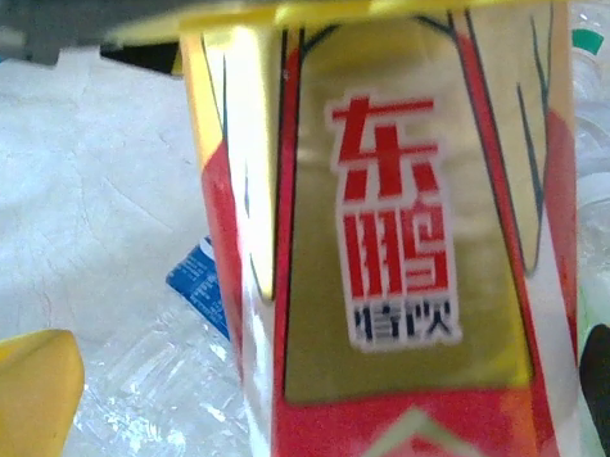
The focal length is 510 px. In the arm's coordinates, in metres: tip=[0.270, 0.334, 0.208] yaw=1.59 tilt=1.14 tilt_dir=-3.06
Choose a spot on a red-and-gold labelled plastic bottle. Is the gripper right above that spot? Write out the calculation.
Red-and-gold labelled plastic bottle: at (394, 239)
Spot straight below the gripper: (332, 354)
Offset right in the picture ~ 0.013 m
Offset up in the picture ~ 0.005 m
Picture right, in the arm's axes = (cos(yaw), sin(yaw)) = (cos(1.59), sin(1.59)) = (-0.019, 1.000)
Picture up, in the arm's axes = (-sin(yaw), cos(yaw)) = (-1.000, -0.019)
Move = offset right * picture right + offset up * picture up = 0.013 * (-0.019, 1.000) + 0.005 * (-1.000, -0.019) = (-0.005, 0.013) m
Goal = tip + move = (0.270, 0.334) + (-0.005, 0.013) = (0.265, 0.347) m
Length of the move = sqrt((-0.005)**2 + 0.013**2) = 0.014 m
Lined up (within 0.02 m)? 0.014 < 0.02, so yes
